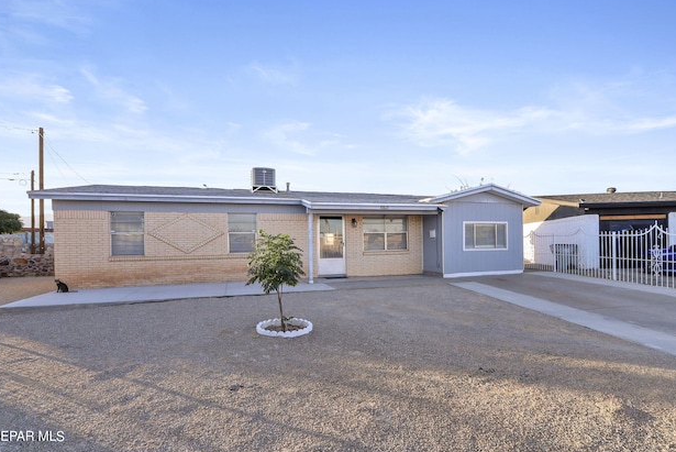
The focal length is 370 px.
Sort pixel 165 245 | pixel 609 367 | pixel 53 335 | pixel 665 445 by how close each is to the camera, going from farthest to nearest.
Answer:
1. pixel 165 245
2. pixel 53 335
3. pixel 609 367
4. pixel 665 445

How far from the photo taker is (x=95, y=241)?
10757mm

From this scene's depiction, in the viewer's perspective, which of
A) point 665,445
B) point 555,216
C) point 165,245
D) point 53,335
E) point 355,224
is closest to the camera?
point 665,445

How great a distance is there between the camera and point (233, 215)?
12.0 metres

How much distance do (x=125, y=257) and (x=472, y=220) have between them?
11672 mm

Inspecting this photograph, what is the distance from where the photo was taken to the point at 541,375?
4228 millimetres

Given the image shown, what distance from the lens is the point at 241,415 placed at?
3340 millimetres

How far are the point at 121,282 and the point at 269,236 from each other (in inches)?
295

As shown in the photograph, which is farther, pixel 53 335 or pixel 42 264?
pixel 42 264

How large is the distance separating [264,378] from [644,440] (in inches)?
138

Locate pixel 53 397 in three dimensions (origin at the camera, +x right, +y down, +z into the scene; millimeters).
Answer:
(-2880, 1735, 3731)

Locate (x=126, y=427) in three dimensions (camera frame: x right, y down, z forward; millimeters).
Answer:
(-1794, 1710, 3134)

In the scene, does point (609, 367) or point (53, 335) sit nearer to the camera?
point (609, 367)

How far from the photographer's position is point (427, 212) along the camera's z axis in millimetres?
13278

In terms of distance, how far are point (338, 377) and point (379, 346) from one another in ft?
4.27

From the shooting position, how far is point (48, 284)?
1235 centimetres

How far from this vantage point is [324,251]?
13.2 metres

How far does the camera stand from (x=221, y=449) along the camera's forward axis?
2.81 m

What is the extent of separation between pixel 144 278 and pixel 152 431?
924 cm

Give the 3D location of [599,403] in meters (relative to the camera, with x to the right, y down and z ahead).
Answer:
(2.52, 1.71, 3.53)

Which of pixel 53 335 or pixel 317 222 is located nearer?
pixel 53 335

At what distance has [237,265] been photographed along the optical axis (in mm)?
12067

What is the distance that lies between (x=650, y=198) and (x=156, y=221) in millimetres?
21366
